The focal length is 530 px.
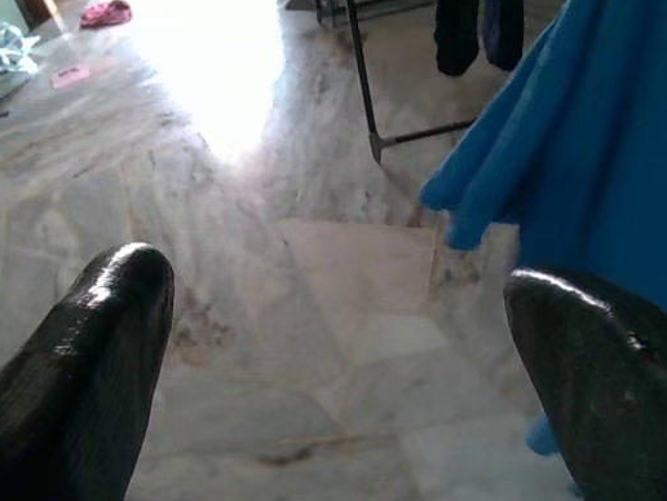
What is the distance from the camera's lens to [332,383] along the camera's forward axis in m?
0.865

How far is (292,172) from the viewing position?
4.055 ft

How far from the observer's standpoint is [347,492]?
0.761 metres

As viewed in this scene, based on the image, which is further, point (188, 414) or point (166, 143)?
point (166, 143)

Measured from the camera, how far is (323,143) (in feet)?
4.254

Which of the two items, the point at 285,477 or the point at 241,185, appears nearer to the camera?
the point at 285,477

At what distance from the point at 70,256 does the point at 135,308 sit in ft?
3.949

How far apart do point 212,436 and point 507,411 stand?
46.1 cm

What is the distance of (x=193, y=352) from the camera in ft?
3.060

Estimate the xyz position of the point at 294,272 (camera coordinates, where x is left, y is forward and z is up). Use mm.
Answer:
(78, 1028, -43)

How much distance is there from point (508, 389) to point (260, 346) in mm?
416

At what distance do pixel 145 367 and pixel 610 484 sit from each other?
0.070 metres

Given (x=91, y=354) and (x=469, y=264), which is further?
(x=469, y=264)

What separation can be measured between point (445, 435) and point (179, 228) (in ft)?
2.322

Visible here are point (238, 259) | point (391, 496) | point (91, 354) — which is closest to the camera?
point (91, 354)

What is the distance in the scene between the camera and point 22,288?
3.602 feet

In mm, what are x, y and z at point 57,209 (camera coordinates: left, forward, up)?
(687, 1268, 103)

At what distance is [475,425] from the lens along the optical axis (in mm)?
802

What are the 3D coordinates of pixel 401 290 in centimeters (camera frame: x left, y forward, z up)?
(-12.3, 96.6, -7.3)

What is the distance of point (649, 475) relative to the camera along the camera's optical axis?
0.215ft

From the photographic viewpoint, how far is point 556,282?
0.287 feet

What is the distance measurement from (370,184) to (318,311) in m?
0.351

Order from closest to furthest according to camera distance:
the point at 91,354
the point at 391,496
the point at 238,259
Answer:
the point at 91,354, the point at 391,496, the point at 238,259
